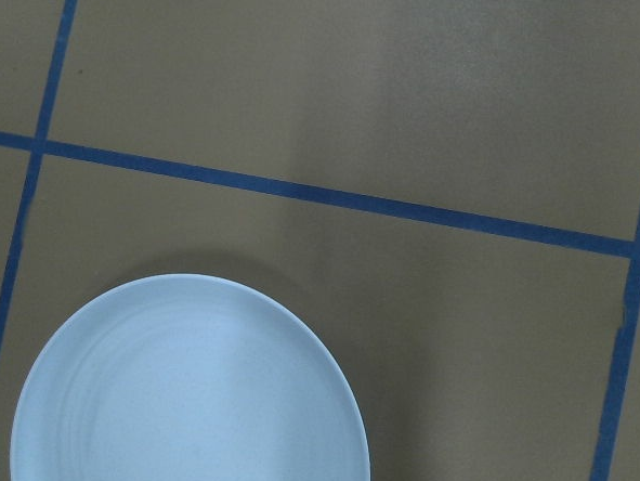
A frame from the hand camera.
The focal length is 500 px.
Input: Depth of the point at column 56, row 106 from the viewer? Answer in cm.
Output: Around 35.8 cm.
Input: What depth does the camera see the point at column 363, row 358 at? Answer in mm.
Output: Around 314 mm.
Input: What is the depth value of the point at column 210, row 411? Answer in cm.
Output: Around 32.5 cm.
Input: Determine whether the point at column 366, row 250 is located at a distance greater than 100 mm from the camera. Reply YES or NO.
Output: YES.
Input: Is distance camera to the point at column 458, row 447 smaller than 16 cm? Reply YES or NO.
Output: NO.
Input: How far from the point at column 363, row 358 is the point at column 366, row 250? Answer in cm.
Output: Around 6.7 cm.
